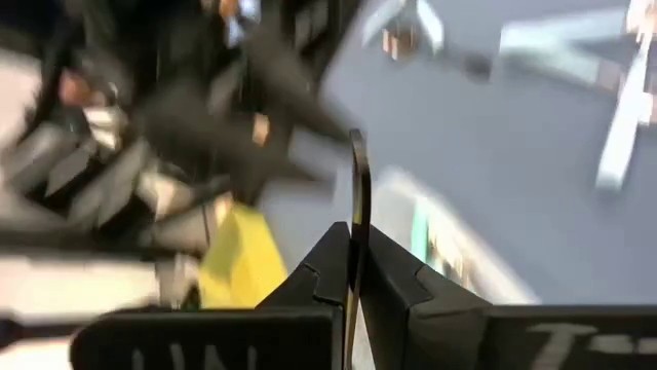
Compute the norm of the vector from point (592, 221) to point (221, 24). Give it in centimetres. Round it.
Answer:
It's about 28 centimetres.
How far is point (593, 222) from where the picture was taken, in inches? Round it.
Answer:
Somewhere near 10 inches.
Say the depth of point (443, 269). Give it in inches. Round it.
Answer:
Roughly 13 inches.
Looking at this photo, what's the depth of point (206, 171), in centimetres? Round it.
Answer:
Approximately 16 centimetres.
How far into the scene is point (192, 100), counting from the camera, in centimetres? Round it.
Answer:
Close to 14 centimetres.
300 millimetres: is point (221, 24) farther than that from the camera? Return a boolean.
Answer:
False
